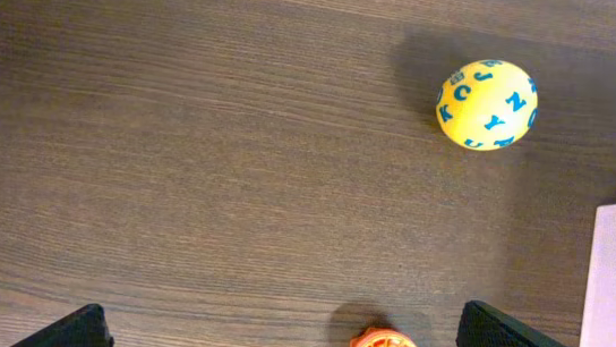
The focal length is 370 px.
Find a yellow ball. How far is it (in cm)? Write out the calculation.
Position in the image: (486, 108)
Opposite edges: (486, 60), (486, 150)
Size in pixels = 150 − 60 = 90 px
Physical size ≈ 6.2 cm
Distance = focal length × physical size ÷ size in pixels = 370 × 6.2 ÷ 90 = 25.5 cm
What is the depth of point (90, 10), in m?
0.306
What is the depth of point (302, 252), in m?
0.285
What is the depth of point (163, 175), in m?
0.288
